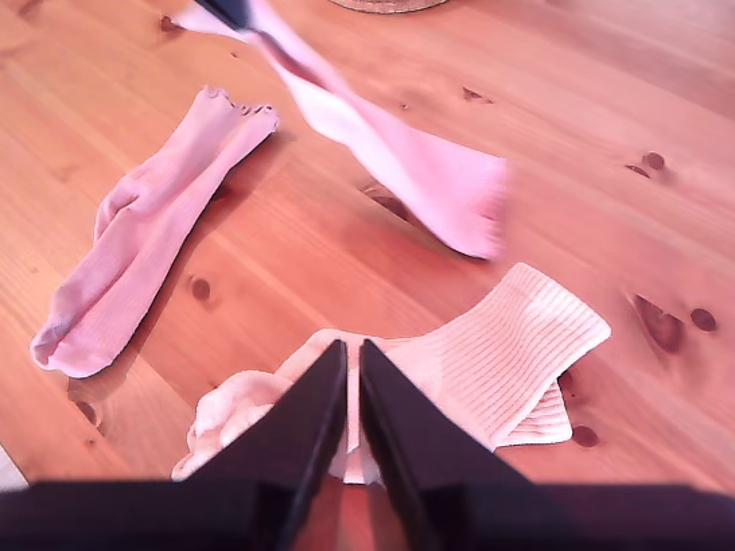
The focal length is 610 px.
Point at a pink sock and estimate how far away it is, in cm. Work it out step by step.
Location: (147, 217)
Edges: (48, 368), (230, 104)
Span in the image = √((230 − 48)² + (368 − 104)²) = 321 px
Physical span ≈ 22.5 cm
Depth = focal length × physical span / span in the image = 610 × 22.5 / 321 = 42.8 cm
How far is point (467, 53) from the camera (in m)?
0.529
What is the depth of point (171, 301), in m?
0.397
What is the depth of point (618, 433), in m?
0.329
